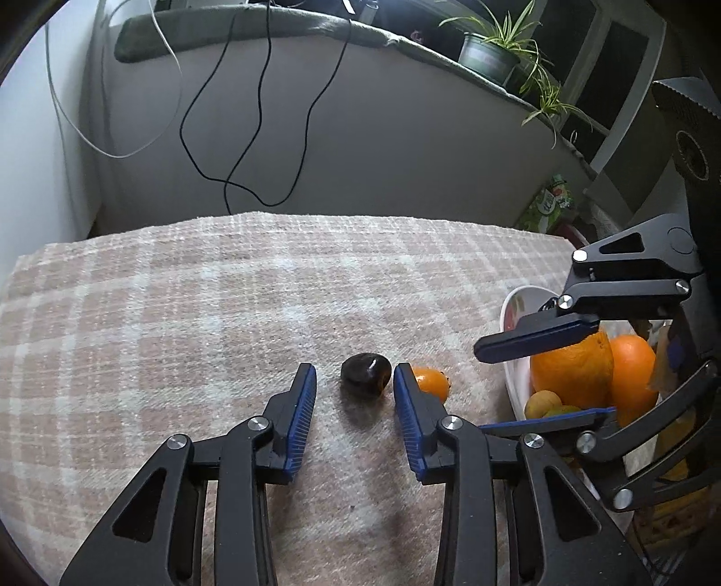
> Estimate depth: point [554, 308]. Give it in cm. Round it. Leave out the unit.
10
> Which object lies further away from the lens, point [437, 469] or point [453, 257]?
point [453, 257]
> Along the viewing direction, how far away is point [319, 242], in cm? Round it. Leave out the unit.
20
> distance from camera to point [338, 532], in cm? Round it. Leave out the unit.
9
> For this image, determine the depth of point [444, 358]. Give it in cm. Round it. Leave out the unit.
17
